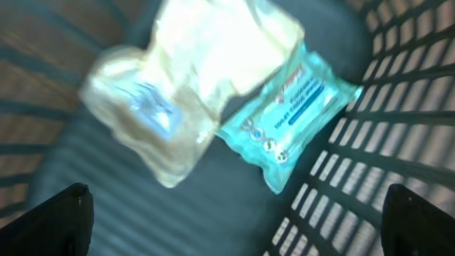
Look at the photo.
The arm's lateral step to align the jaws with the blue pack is 4 cm right.
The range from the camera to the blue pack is 33 cm.
